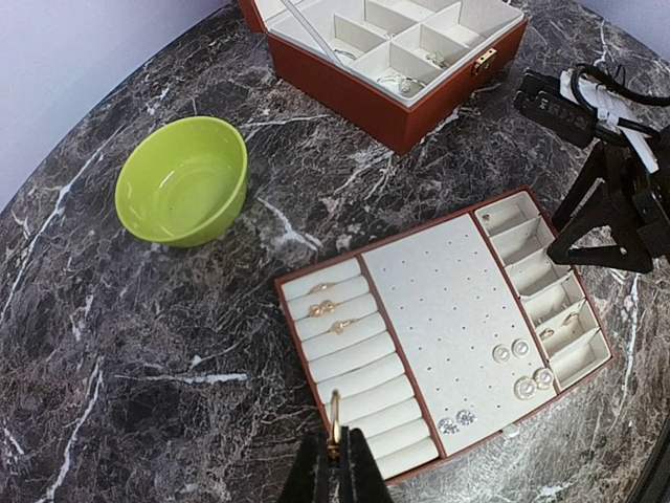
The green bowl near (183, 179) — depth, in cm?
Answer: About 29.5 cm
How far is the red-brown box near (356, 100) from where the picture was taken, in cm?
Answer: About 28.3 cm
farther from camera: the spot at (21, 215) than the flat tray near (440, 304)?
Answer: Yep
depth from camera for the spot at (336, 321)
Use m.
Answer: About 0.231 m
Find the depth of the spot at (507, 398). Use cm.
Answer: About 20.0 cm
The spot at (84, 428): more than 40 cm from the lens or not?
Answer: Nope
